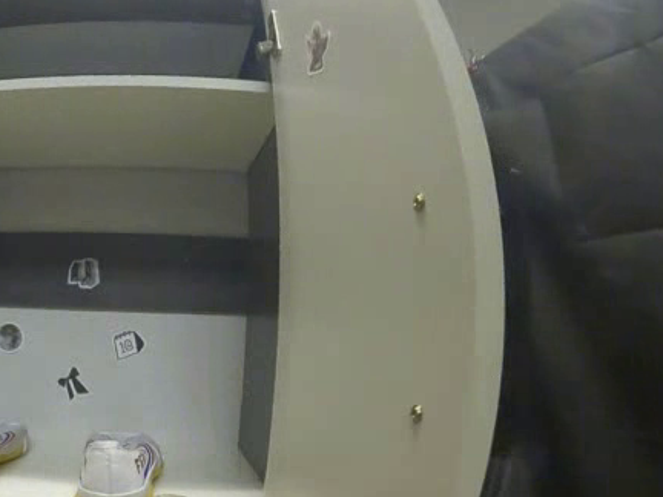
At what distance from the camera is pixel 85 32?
1.731 feet

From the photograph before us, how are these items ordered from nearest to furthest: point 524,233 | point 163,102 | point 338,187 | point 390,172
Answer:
point 390,172
point 338,187
point 163,102
point 524,233

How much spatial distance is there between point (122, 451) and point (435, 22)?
393mm

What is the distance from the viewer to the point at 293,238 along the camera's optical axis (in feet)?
1.293

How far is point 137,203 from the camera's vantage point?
25.36 inches

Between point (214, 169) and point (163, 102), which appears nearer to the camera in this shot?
point (163, 102)

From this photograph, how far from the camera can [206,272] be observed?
0.658 meters

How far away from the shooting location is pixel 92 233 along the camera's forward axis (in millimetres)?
612

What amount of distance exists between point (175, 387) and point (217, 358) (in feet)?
0.240

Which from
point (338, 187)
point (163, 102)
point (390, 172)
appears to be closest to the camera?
point (390, 172)

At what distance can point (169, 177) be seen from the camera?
26.36 inches

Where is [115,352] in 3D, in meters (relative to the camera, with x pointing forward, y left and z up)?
(0.589, 0.284, -0.156)

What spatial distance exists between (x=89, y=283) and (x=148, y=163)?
210mm

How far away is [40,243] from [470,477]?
62.8cm

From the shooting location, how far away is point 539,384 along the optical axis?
0.955 metres

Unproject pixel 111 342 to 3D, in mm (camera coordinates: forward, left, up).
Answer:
(589, 290, -142)

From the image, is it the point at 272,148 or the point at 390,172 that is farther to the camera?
the point at 272,148

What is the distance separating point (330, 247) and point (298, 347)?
0.097 metres

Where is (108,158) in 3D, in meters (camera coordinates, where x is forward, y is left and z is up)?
(0.611, 0.292, 0.148)

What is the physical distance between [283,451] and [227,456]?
0.843 feet

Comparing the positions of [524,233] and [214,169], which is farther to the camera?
[524,233]

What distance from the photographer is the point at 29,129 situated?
48.7cm

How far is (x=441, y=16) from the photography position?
205 millimetres
